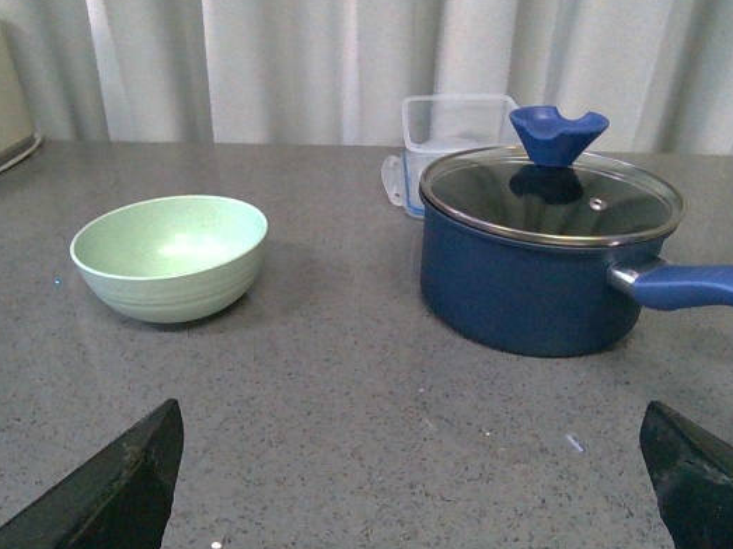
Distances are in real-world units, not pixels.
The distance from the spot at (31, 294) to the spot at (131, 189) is 230 mm.
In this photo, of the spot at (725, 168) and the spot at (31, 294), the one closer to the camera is the spot at (31, 294).
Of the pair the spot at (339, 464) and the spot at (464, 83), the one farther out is the spot at (464, 83).
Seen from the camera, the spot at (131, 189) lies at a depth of 629 mm.
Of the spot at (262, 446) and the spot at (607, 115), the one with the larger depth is the spot at (607, 115).
